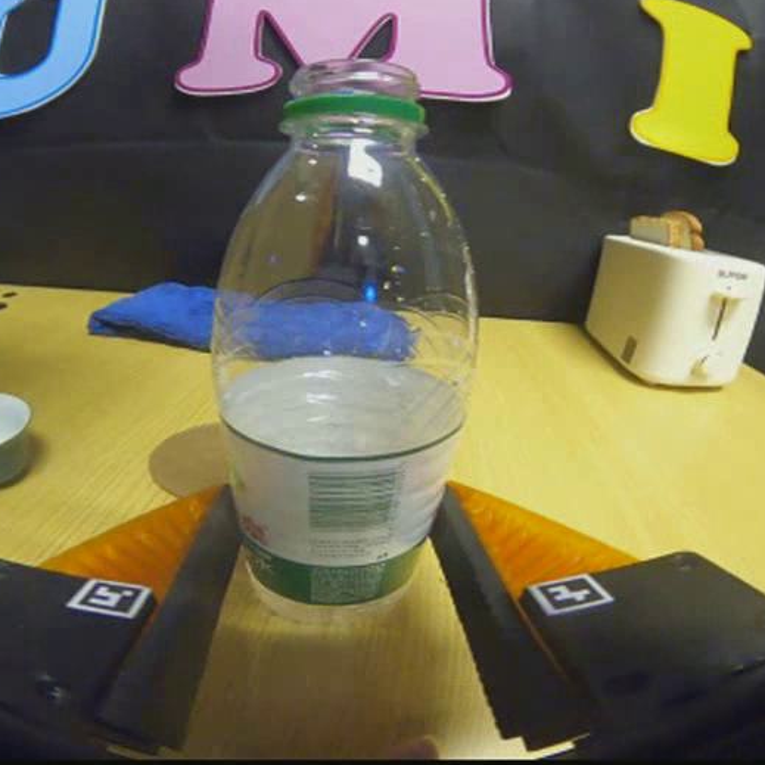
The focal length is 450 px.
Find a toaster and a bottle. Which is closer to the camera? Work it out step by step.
Toaster: pixel (674, 297), depth ≈ 35.2 cm
Bottle: pixel (347, 319), depth ≈ 9.0 cm
Compare the depths: 9.0 < 35.2
Closer to the camera: bottle
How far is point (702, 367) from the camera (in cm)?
36.4
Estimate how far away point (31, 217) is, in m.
0.547
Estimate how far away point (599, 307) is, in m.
0.516
